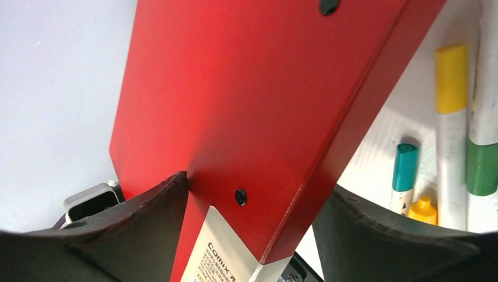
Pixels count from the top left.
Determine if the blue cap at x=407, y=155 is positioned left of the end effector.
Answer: No.
